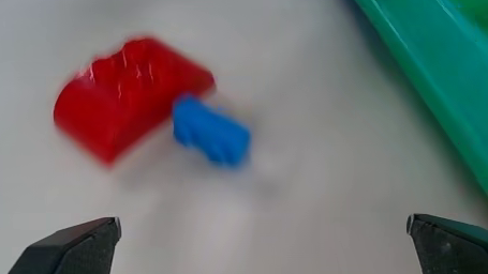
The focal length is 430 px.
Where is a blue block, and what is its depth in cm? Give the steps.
Pixel: (203, 128)
Edges: (173, 113), (246, 154)
Size in the image = √((246 − 173)² + (154 − 113)²) = 84 px
Physical size ≈ 3.4 cm
Depth = focal length × physical size / size in the image = 430 × 3.4 / 84 = 17.4 cm
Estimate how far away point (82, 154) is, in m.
0.18
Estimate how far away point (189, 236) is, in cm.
16.2
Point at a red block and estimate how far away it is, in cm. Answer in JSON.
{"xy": [124, 94], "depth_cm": 16.2}
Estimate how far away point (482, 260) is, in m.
0.07
